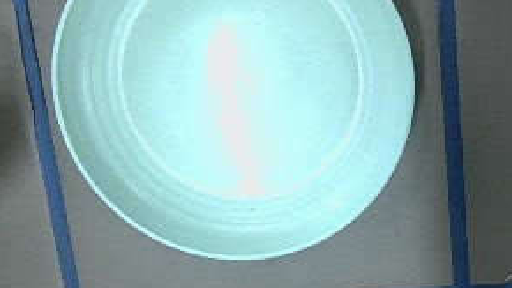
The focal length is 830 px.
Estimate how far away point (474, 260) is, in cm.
49.5
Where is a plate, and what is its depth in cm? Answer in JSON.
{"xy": [233, 80], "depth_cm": 46.3}
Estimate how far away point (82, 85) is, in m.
0.456
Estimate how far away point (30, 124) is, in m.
0.481
